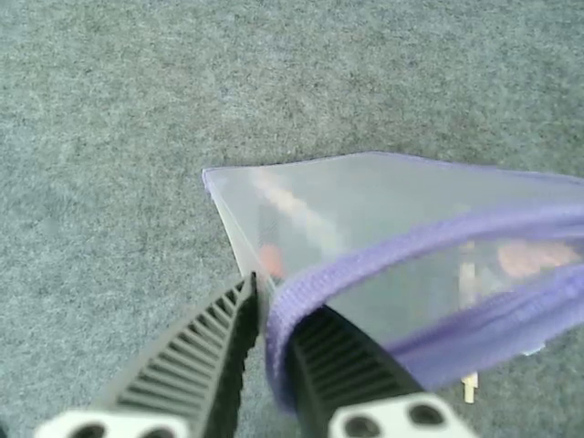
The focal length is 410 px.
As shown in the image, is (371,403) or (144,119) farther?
(144,119)

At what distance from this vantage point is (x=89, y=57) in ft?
0.925

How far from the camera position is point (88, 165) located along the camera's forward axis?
27.2cm

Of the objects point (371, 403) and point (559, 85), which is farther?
point (559, 85)

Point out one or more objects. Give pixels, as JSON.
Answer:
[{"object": "cream pen", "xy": [290, 203]}]

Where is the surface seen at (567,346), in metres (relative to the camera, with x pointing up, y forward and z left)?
(-0.093, 0.292, -0.199)

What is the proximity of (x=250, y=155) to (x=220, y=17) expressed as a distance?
0.102 metres

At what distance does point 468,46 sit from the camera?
314mm

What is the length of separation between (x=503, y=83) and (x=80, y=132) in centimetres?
30.3

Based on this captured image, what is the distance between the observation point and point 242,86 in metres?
0.294

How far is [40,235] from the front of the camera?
26.3 centimetres

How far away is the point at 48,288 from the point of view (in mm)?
261

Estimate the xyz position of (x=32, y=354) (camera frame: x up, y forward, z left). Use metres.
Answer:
(-0.086, 0.255, 0.155)

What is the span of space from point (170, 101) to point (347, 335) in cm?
23.3

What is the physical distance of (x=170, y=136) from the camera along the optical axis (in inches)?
11.09

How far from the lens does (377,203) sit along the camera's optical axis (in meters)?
0.253

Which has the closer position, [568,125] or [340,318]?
[340,318]

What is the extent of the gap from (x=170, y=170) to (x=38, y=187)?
0.270 feet
